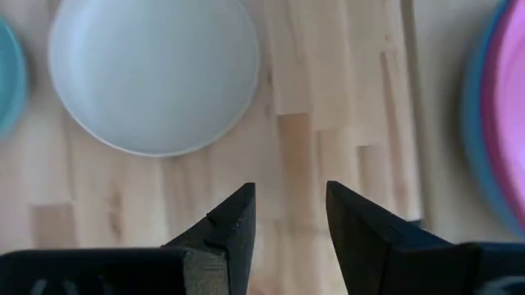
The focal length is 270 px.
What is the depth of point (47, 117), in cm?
27.6
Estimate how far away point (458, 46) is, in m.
0.171
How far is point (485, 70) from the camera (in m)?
0.136
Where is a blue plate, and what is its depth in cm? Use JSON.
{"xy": [474, 142], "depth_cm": 14.2}
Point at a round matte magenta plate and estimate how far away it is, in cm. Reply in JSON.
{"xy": [504, 85], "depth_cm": 13.6}
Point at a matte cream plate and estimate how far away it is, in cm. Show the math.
Pixel: (153, 60)
Opposite edges: (52, 77), (257, 77)
Apparent size = 257 − 52 = 205 px
Physical size ≈ 20.3 cm
Depth = focal length × physical size ÷ apparent size = 270 × 20.3 ÷ 205 = 26.7 cm
